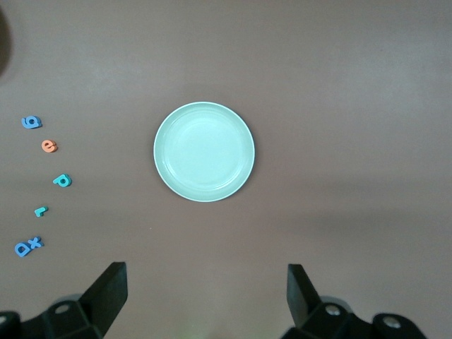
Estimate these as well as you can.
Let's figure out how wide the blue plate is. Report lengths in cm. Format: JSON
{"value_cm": 19.8}
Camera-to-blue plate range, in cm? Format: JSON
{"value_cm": 55.4}
